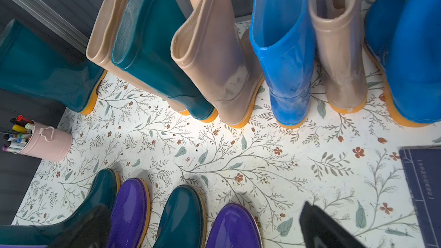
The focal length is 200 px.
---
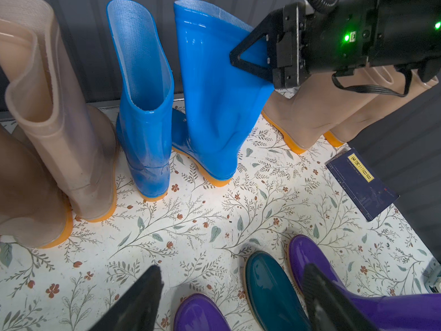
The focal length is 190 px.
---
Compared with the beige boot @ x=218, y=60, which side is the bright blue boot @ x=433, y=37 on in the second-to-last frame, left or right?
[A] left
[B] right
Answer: [B] right
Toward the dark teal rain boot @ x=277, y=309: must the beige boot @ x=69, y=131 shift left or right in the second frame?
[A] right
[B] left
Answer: [A] right
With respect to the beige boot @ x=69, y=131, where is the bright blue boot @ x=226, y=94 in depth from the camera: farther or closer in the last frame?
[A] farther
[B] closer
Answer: [A] farther
